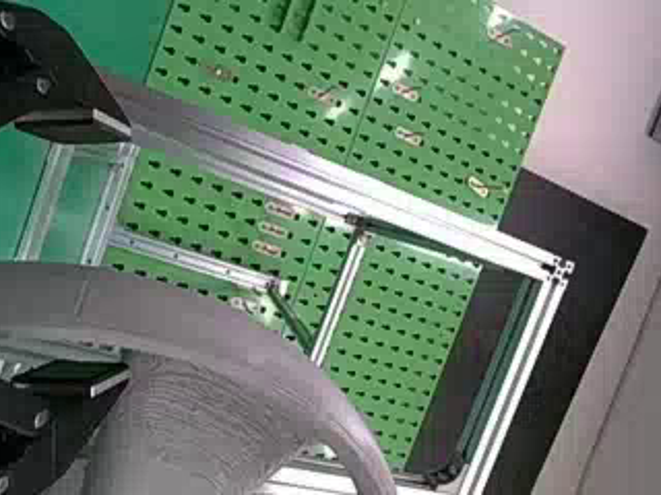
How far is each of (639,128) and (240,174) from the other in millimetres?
1530

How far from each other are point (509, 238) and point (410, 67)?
0.966m

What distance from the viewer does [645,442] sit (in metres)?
1.575

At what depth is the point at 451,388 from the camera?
1.377 m

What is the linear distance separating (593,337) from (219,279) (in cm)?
132.1

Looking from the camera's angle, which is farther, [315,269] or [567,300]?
[567,300]

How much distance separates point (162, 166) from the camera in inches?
39.85

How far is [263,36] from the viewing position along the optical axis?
103.7cm

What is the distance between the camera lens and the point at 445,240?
30.3 cm

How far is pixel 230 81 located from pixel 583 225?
120.6 cm

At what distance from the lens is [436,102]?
1190mm

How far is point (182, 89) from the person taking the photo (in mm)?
1002

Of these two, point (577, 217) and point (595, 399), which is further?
point (595, 399)

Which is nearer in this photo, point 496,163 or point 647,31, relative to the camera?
point 496,163

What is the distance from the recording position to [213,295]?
42.82 inches

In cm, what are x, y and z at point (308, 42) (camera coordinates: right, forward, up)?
(-5.3, 107.0, 49.4)

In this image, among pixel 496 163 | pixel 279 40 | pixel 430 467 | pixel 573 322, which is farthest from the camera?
pixel 573 322

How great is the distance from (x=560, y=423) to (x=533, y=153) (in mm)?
964

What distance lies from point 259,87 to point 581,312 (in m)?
1.295

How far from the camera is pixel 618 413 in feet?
5.466

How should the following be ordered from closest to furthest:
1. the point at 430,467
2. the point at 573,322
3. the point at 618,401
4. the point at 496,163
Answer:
the point at 496,163 → the point at 430,467 → the point at 573,322 → the point at 618,401

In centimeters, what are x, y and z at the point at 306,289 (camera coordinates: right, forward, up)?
(-6.2, 115.8, -11.0)

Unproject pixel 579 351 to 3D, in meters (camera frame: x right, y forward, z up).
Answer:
(0.873, 1.572, -0.366)
